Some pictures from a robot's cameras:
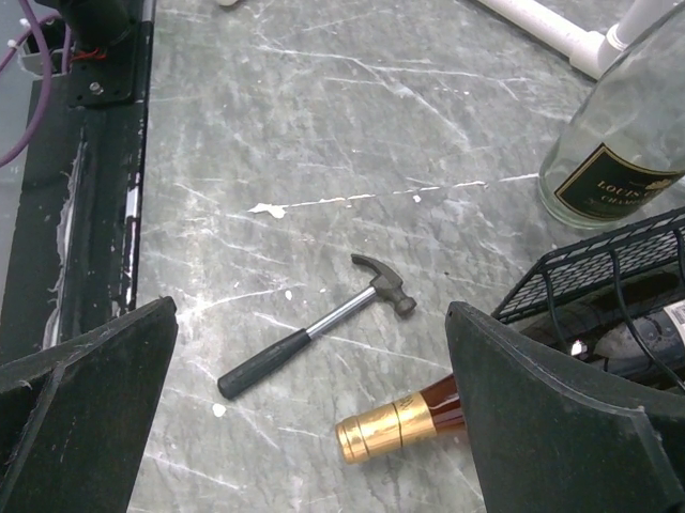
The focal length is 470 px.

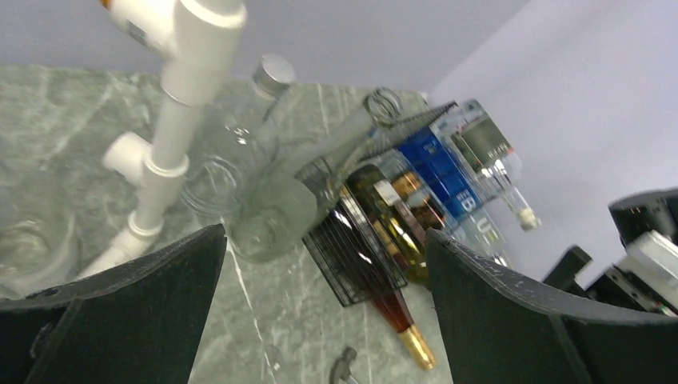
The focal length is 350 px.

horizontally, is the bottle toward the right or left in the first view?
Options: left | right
right
